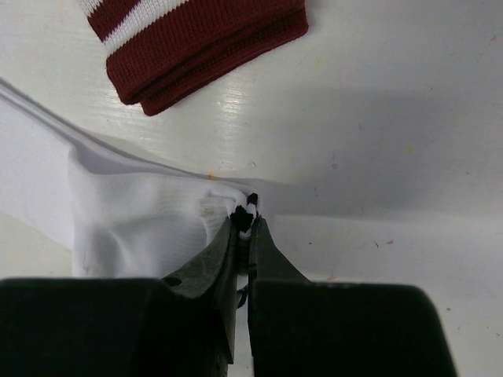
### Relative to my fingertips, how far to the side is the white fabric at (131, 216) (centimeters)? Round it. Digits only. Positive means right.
-6

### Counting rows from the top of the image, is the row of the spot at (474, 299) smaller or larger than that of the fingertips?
Larger

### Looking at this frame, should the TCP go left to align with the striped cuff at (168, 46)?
Yes

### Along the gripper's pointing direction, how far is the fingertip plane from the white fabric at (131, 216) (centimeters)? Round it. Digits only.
1

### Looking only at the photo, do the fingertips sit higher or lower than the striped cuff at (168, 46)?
Lower

